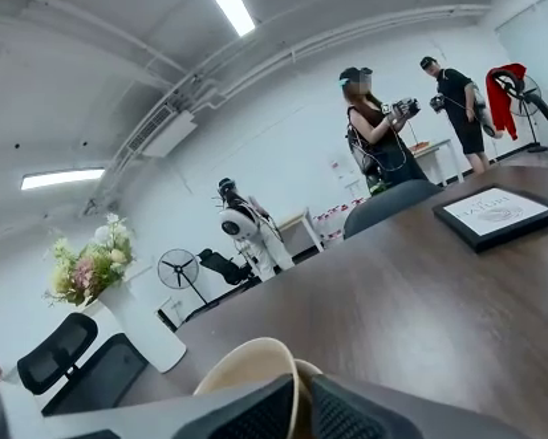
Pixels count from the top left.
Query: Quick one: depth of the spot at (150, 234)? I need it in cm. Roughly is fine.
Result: 389 cm
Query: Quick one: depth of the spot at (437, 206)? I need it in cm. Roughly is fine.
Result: 33 cm
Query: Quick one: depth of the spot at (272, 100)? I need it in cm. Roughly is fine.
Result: 311 cm
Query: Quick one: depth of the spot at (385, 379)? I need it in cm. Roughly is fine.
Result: 11 cm
